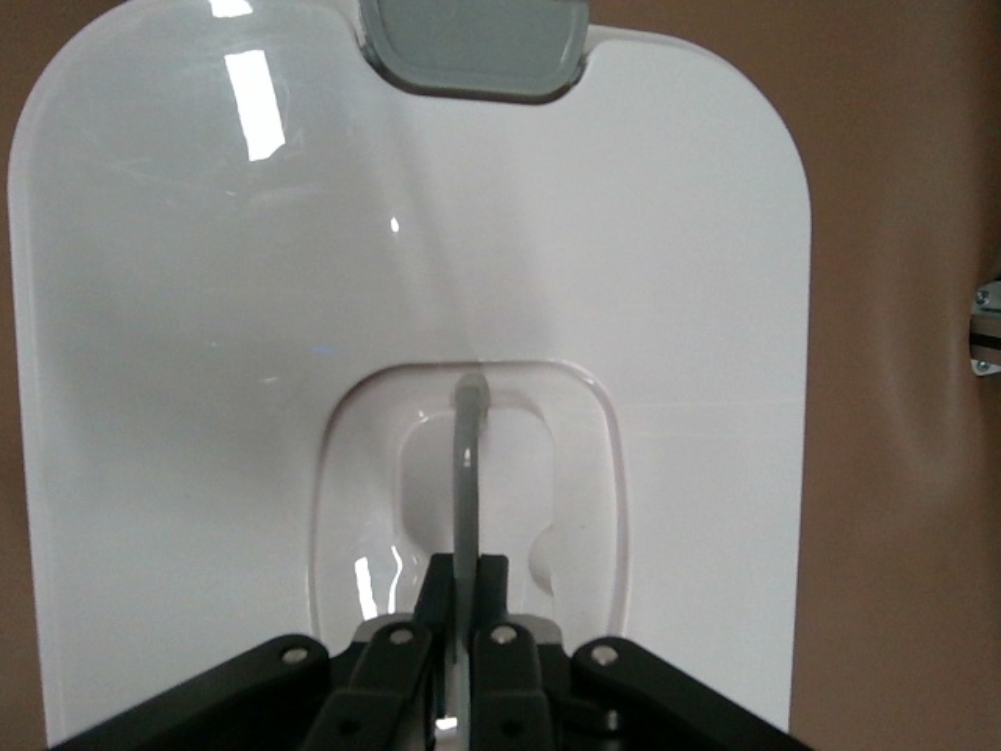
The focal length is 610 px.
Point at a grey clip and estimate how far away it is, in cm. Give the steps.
Location: (509, 50)
Endpoints: (366, 51), (582, 51)
Span in the image = 582 − 366 = 216 px
Physical span ≈ 6.1 cm
Depth = focal length × physical span ÷ span in the image = 610 × 6.1 ÷ 216 = 17.2 cm
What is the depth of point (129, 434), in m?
0.17
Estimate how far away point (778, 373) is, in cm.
19.9
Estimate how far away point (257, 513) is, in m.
0.18
